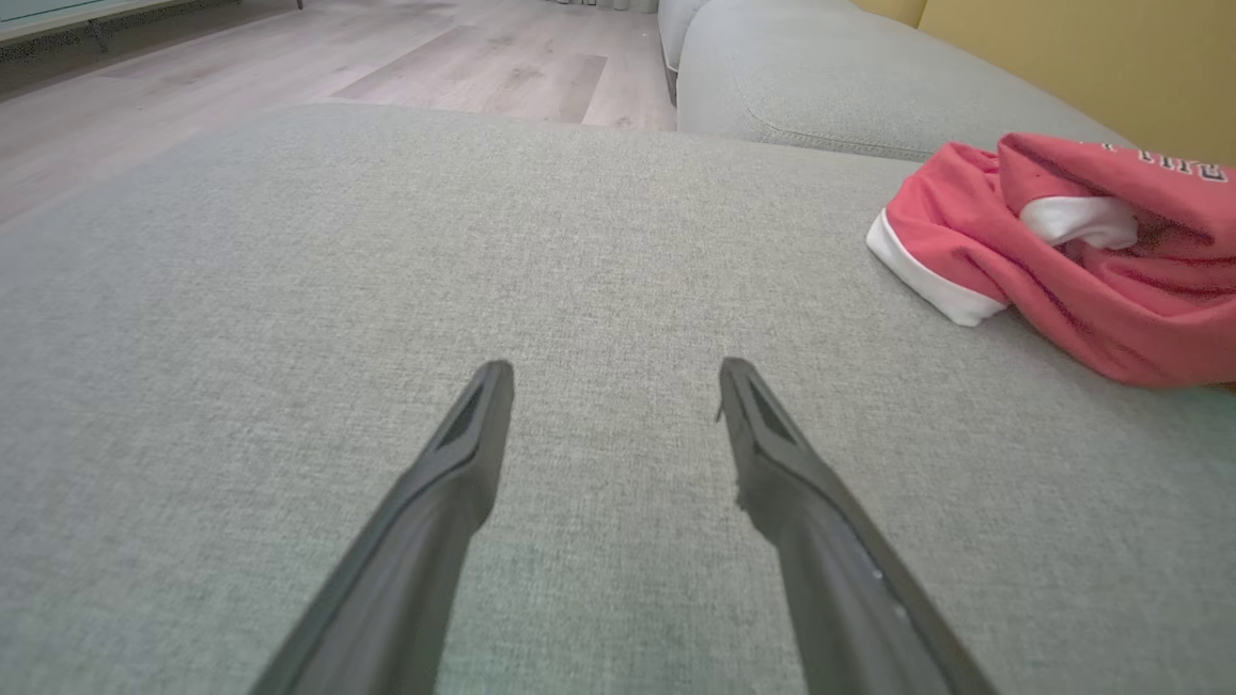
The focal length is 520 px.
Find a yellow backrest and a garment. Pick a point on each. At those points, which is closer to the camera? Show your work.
Yellow backrest: at (1106, 22), depth ≈ 78.1 cm
Garment: at (1106, 290), depth ≈ 17.6 cm
Comparison: 17.6 < 78.1
Closer to the camera: garment
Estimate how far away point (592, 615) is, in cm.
12.4
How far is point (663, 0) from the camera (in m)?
2.136
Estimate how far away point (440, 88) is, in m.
1.612
